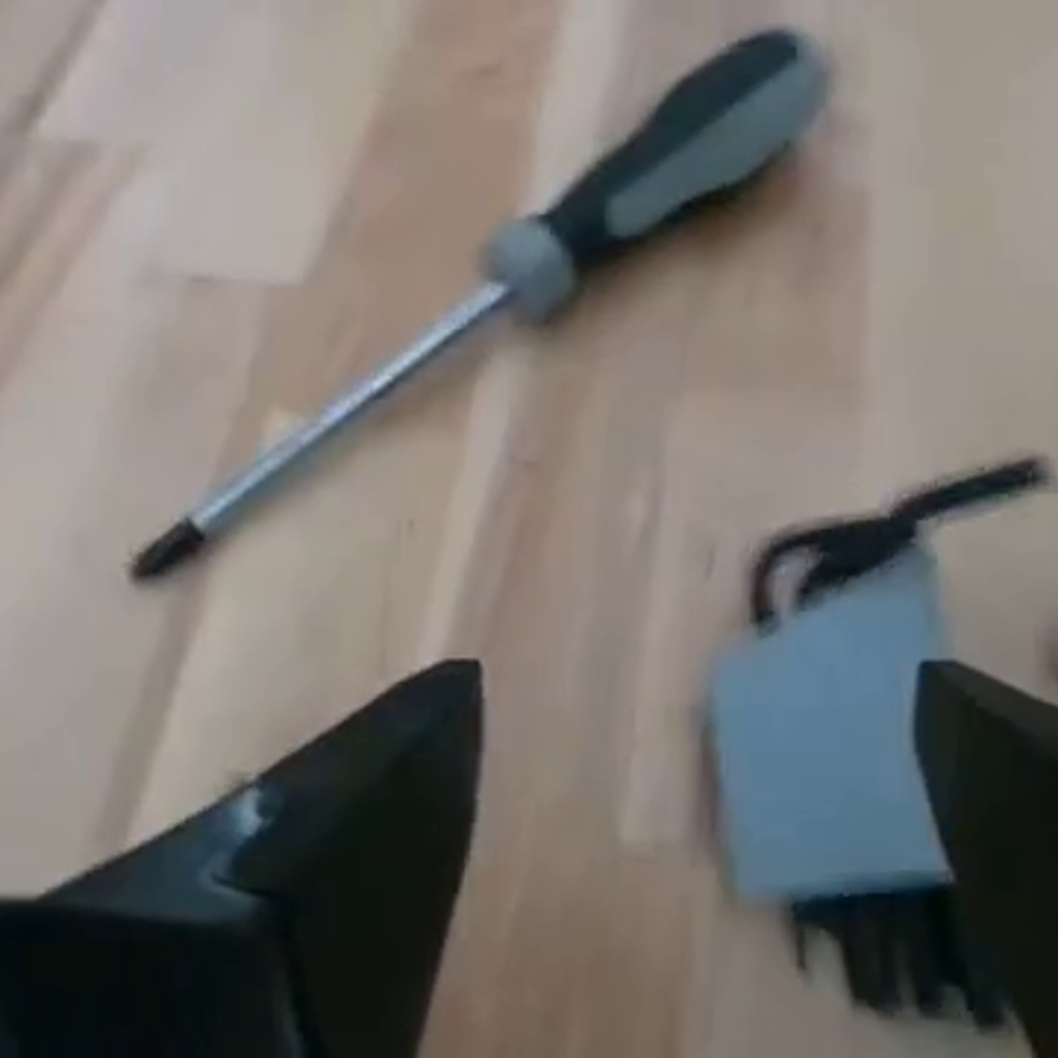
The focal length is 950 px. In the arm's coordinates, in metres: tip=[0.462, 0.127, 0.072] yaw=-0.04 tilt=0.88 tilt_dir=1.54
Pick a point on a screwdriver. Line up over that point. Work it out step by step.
Screwdriver: pixel (736, 113)
Where the gripper would land: (675, 832)
Gap right in the image ≈ 0.018 m
Gap up in the image ≈ 0.158 m
Image right, in the arm's axes = (cos(yaw), sin(yaw)) = (cos(-0.04), sin(-0.04)) = (0.999, -0.040)
Image up, in the arm's axes = (-sin(yaw), cos(yaw)) = (0.040, 0.999)
Move = gap right · image right + gap up · image up = 0.018 · (0.999, -0.040) + 0.158 · (0.040, 0.999) = (0.024, 0.157) m
New position = tip + move = (0.462, 0.127) + (0.024, 0.157) = (0.486, 0.284) m
Distance to move = √(0.024² + 0.157²) = 0.159 m
Lined up to begin with (within 0.02 m)? 0.159 ≥ 0.02, so no
